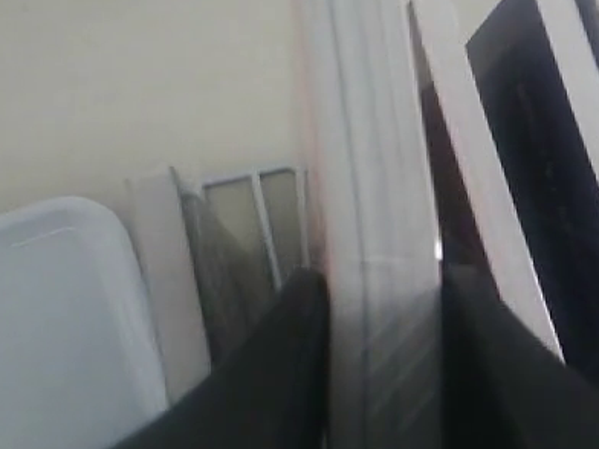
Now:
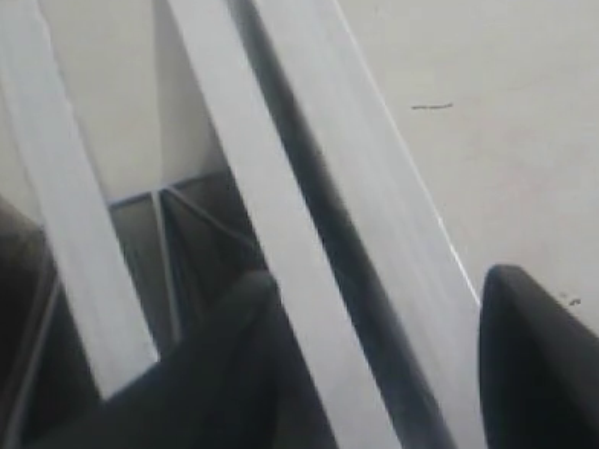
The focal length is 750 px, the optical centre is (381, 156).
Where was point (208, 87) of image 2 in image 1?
[565, 74]
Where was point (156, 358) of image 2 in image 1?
on the gripper
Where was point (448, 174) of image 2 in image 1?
out of view
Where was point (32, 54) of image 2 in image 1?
[447, 36]
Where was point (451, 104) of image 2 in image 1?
out of view
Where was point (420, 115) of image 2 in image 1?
out of view
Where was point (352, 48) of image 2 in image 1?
out of view
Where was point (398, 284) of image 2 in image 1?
out of view
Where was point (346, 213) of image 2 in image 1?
out of view
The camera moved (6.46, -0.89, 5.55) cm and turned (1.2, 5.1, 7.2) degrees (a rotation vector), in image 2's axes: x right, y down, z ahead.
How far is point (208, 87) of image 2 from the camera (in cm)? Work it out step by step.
In image 1: (565, 74)
Lens distortion: small
Without the rotation = (565, 74) rotated by (-1.2, -5.1, -7.2) degrees = (485, 73)
Shift in x = 485 - 208 = 277 px
Pixels from centre = 485 - 381 = 104 px
Depth = (focal length · move right - pixels from centre · move ahead) / shift = (750 · 6.46 - 104 · 5.55) / 277 = (4845 - 577.2) / 277 = 4267.8 / 277 = 15.4 cm
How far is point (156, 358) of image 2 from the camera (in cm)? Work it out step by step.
In image 1: it moves with the camera, so can't triangulate
Estimated depth ≈ 13.7 cm
